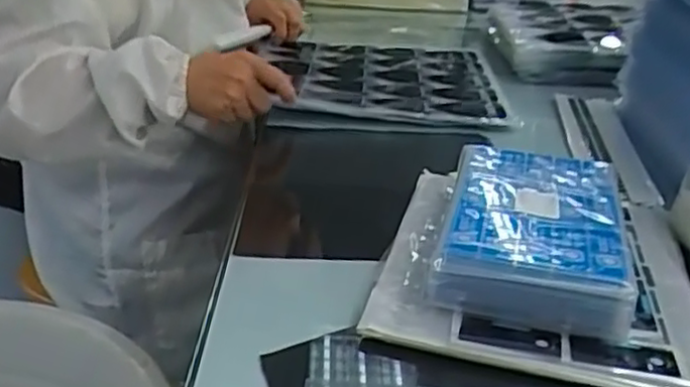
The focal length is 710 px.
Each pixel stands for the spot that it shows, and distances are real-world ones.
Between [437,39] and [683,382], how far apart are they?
101.9cm

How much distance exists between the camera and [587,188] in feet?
1.722

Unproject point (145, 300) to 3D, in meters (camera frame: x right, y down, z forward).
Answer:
(-0.256, 0.138, 0.918)

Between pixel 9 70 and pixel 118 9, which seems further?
pixel 118 9

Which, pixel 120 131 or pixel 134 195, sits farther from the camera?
pixel 134 195

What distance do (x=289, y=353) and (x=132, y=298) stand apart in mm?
551

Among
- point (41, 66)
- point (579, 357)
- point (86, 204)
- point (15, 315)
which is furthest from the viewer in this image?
point (86, 204)

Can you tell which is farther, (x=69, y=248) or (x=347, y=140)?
(x=69, y=248)

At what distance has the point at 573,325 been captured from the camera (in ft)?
1.395

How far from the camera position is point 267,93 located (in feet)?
2.458

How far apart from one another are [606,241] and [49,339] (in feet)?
1.932

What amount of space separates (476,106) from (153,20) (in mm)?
383

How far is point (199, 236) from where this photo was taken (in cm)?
94.7

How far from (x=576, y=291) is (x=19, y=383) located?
63.7 centimetres

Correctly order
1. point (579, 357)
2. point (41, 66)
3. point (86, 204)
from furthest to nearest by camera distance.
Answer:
1. point (86, 204)
2. point (41, 66)
3. point (579, 357)

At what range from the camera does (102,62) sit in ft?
2.327

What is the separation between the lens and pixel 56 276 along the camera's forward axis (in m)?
0.964

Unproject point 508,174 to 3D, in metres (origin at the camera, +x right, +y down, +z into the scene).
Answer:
(0.125, -0.014, 0.547)

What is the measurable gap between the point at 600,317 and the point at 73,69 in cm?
53.4

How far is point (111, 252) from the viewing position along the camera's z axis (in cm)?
88.0

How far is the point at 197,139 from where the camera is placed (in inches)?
36.11

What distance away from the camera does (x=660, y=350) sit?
0.422 meters

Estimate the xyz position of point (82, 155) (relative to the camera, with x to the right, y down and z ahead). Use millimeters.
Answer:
(-268, -39, 729)
